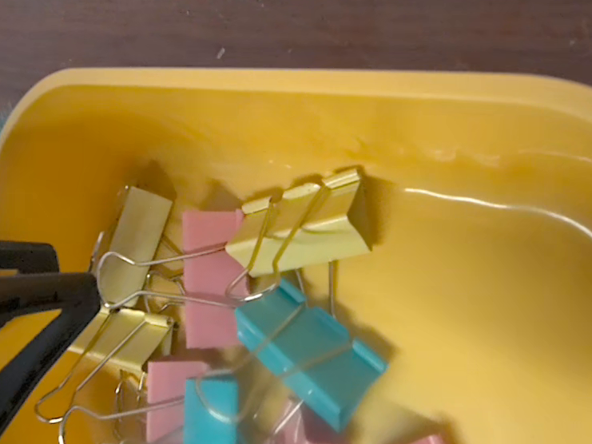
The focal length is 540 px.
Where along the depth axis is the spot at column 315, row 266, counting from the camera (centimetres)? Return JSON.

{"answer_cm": 20.8}

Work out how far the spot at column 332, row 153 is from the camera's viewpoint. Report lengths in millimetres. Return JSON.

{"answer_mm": 194}

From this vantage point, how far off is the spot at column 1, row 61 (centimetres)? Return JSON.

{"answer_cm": 33.9}

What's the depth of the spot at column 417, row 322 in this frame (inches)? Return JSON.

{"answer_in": 7.3}

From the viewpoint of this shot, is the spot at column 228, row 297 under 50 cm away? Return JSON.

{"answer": true}

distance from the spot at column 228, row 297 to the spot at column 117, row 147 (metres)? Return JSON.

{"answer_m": 0.086}

